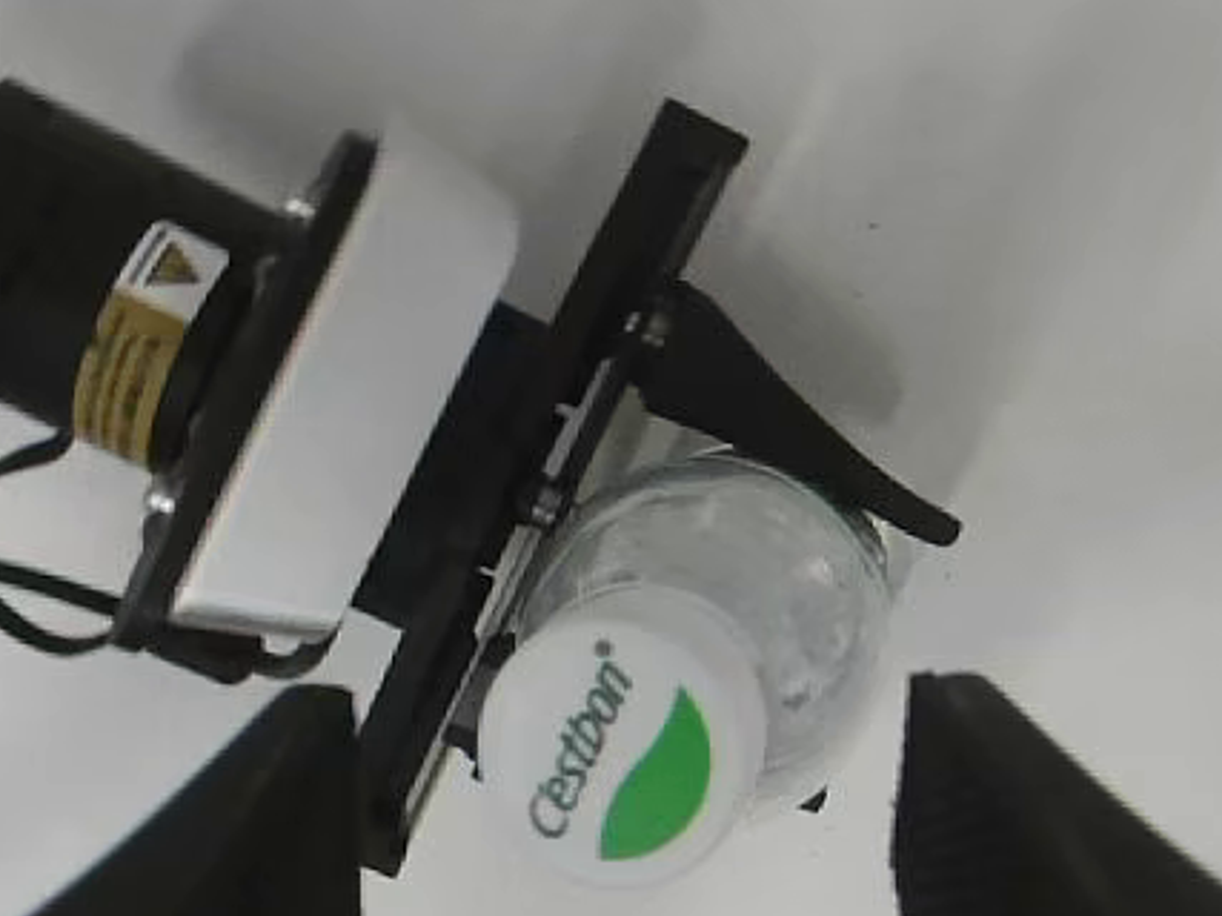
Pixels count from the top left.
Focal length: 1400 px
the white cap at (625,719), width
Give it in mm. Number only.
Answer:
29
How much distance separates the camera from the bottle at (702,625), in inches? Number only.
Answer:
5.7
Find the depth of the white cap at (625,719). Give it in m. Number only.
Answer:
0.142
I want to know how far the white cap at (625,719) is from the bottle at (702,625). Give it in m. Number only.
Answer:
0.013
